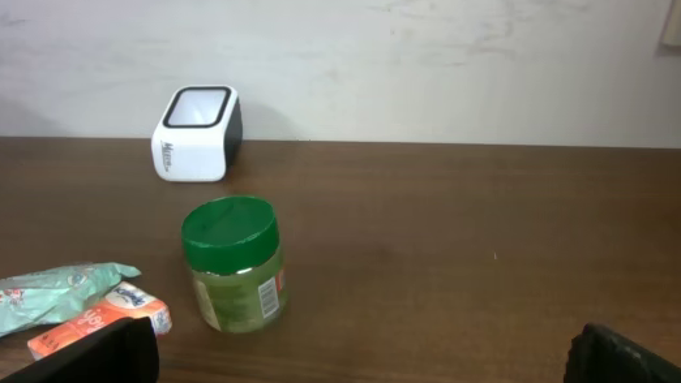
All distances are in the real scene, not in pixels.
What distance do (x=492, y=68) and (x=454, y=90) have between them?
56mm

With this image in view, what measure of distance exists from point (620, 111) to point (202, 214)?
558mm

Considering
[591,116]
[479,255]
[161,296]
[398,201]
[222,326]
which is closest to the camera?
[222,326]

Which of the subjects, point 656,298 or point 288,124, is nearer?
point 656,298

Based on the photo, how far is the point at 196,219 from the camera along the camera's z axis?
30.3 cm

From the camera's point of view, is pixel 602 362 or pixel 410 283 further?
pixel 410 283

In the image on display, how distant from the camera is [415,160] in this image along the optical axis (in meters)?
0.57

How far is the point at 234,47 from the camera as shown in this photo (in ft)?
1.92

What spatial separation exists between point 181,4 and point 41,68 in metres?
0.25

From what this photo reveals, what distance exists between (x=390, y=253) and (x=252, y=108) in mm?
341

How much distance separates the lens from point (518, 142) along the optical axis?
1.972 ft

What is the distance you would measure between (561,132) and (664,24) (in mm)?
172

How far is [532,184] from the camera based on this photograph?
0.50m

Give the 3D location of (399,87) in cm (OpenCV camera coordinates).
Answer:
(8.3, -14.4, 58.4)

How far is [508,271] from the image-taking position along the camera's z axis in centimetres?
36.8

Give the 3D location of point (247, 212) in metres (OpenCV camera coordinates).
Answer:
(-0.066, 0.015, 0.306)

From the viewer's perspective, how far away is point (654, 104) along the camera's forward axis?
55.0cm

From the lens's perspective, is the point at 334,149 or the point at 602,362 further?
the point at 334,149

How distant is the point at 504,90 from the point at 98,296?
0.52 meters

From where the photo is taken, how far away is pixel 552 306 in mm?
330

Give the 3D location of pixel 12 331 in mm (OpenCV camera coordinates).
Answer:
(-233, 100, 307)

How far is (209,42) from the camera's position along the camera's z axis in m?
0.59

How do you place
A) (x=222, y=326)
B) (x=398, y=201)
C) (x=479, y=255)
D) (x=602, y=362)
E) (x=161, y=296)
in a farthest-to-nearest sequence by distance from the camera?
1. (x=398, y=201)
2. (x=479, y=255)
3. (x=161, y=296)
4. (x=222, y=326)
5. (x=602, y=362)
